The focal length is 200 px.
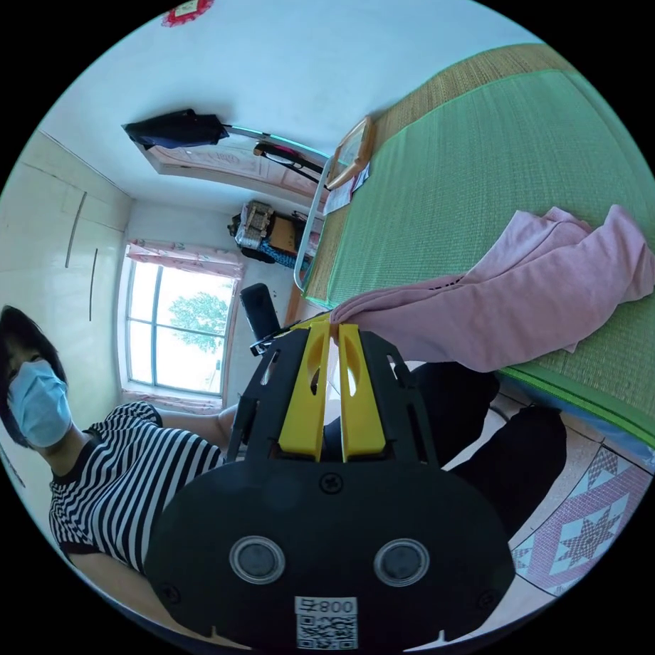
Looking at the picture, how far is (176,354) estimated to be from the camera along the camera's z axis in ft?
11.169

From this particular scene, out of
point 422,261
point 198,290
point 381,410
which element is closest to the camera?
point 381,410

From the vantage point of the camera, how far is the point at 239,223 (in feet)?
7.839

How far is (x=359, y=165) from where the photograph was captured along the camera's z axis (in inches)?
31.15

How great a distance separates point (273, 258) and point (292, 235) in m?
0.554

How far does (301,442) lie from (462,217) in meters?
0.509

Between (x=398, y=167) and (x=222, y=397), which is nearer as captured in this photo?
(x=398, y=167)

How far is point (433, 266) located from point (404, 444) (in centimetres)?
46.0

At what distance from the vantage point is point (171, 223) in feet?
8.497

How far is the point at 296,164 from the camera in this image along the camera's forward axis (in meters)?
1.263

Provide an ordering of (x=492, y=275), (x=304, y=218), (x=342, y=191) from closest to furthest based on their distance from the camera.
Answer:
(x=492, y=275) < (x=342, y=191) < (x=304, y=218)

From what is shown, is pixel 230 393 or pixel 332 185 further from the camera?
pixel 230 393

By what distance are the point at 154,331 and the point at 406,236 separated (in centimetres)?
452.3

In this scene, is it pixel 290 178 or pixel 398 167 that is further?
pixel 290 178

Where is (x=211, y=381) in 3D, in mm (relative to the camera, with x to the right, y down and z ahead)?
(-2479, 1146, 3762)

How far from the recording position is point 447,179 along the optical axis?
0.382 meters

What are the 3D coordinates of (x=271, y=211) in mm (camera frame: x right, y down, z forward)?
(-759, -1560, 2379)

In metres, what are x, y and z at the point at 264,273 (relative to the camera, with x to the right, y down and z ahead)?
(-1.122, -0.965, 3.388)

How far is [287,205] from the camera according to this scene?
2347 millimetres

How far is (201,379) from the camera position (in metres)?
3.684

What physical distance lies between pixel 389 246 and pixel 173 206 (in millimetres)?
3934

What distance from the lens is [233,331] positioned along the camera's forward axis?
3.537 m

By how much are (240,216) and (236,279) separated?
1123mm
